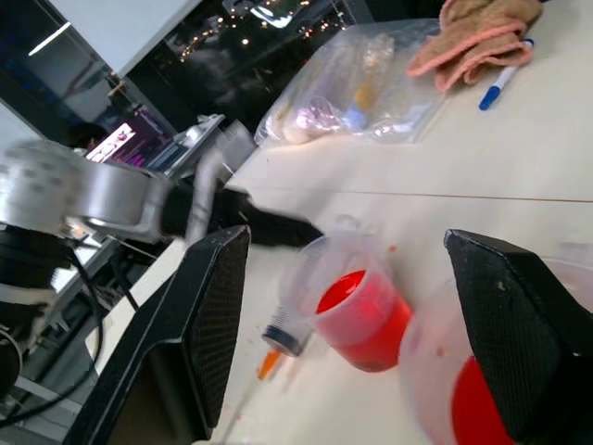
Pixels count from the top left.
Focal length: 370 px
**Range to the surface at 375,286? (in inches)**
Looks like 9.6 in.

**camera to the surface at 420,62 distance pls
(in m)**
0.558 m from the camera.

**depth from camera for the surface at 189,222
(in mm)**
Maybe 289 mm.

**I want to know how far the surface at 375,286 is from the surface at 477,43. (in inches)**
Looks like 16.4 in.

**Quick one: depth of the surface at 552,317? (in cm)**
Somewhere near 6.1 cm.

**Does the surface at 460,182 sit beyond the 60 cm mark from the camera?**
No.

